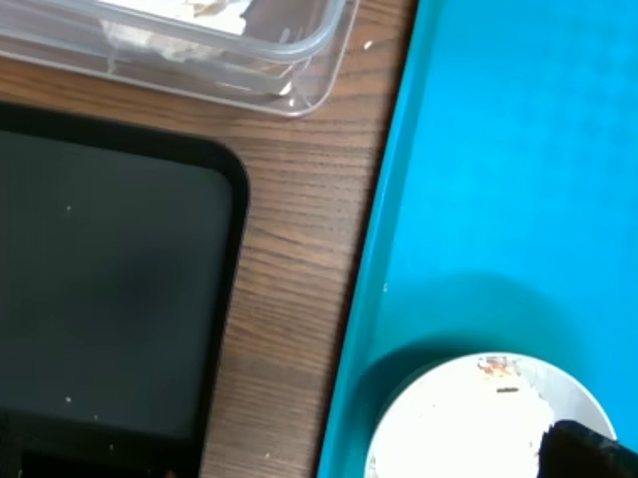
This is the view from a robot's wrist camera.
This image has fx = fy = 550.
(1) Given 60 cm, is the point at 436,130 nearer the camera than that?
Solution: yes
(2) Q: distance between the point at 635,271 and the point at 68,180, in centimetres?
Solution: 31.4 cm
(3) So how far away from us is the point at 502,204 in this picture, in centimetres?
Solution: 30.5 cm
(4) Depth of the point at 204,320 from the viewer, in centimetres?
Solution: 29.2 cm
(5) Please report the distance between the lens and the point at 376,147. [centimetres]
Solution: 30.1 cm
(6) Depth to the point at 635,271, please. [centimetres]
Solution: 31.2 cm
